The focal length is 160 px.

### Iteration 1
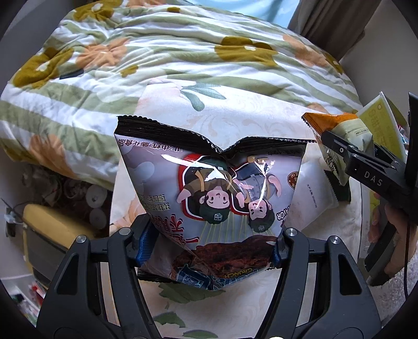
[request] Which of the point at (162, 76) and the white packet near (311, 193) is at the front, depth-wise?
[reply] The white packet near (311, 193)
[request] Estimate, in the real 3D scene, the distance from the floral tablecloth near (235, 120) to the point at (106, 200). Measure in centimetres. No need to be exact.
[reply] About 84 centimeters

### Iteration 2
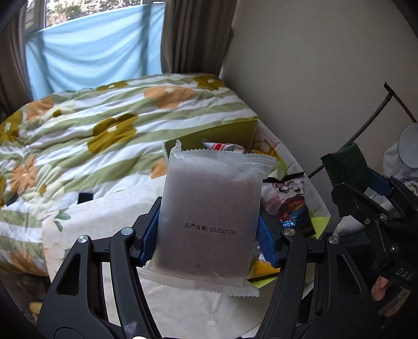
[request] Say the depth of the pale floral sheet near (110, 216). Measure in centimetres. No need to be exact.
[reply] About 32 centimeters
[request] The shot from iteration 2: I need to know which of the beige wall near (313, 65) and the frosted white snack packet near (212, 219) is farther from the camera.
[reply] The beige wall
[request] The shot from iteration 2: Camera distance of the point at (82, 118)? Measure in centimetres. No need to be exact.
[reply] About 68 centimeters
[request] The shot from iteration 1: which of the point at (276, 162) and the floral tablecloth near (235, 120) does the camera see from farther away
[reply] The floral tablecloth near (235, 120)
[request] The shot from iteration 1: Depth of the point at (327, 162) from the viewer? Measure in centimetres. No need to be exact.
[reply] About 18 centimeters
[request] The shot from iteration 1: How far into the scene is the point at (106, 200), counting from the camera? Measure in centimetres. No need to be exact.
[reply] About 73 centimeters
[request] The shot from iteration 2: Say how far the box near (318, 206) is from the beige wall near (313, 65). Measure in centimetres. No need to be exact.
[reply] About 75 centimeters
